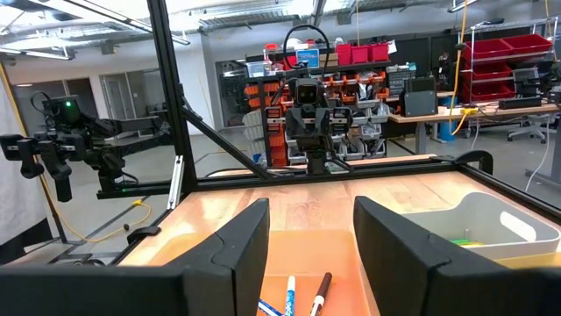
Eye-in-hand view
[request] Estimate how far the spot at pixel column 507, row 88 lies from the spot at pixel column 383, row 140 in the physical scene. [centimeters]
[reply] 305.6 centimeters
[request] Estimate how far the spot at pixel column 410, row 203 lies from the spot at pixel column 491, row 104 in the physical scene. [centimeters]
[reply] 222.4 centimeters
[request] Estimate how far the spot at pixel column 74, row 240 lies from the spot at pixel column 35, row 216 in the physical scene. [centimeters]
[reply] 35.8 centimeters
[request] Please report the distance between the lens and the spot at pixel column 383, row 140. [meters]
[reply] 2.295 meters
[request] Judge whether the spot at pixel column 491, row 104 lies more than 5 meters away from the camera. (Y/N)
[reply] N
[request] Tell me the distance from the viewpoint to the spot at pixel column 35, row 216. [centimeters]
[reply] 224.2 centimeters
